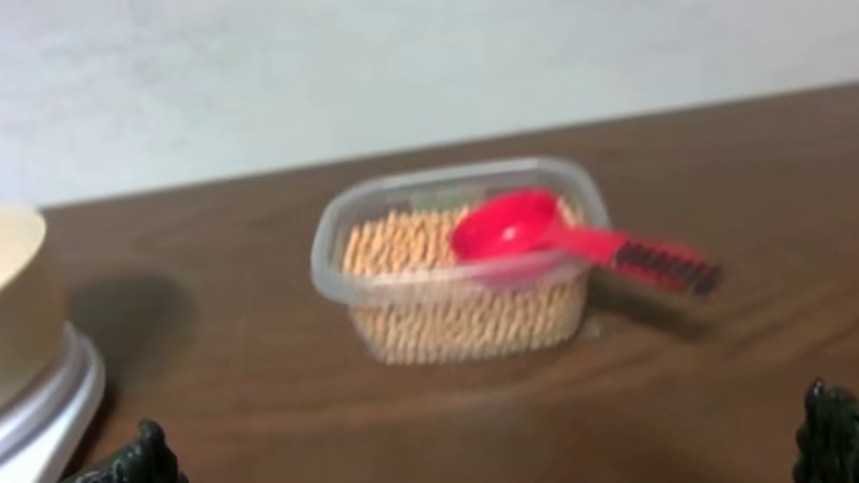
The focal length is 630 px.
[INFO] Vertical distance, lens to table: 24.2 cm.
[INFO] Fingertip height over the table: 16.2 cm.
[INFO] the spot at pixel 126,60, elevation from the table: 12.5 cm.
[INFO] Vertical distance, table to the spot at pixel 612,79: 4.1 cm.
